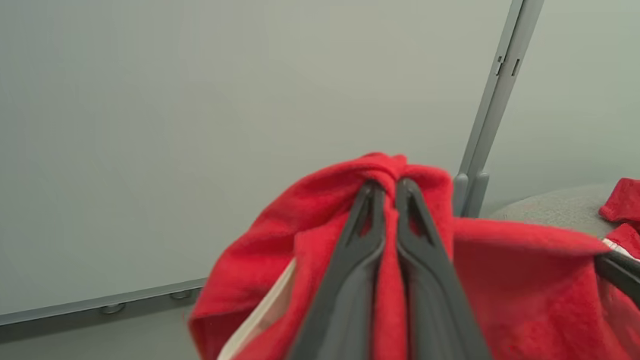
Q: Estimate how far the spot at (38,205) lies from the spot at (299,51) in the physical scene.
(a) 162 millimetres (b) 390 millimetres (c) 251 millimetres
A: b
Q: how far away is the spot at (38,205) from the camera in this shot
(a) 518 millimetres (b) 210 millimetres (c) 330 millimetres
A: a
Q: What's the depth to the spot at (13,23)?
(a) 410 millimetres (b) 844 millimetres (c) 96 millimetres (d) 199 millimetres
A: a
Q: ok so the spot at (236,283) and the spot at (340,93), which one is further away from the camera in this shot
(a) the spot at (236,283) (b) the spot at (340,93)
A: b
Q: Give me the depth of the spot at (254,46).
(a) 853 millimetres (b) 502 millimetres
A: b
